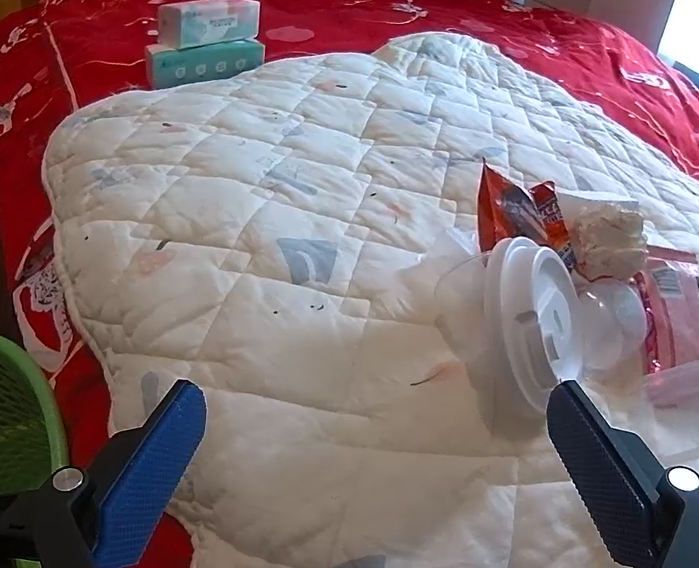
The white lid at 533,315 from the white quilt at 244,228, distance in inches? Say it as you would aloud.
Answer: Seven inches.
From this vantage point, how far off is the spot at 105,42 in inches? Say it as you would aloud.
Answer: Twenty-three inches.
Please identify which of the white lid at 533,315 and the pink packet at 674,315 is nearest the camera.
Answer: The white lid.
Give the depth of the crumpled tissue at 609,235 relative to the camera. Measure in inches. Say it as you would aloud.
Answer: Ten inches.
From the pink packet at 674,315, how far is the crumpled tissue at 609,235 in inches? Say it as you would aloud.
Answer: Three inches.
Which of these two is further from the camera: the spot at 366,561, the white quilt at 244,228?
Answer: The white quilt at 244,228.
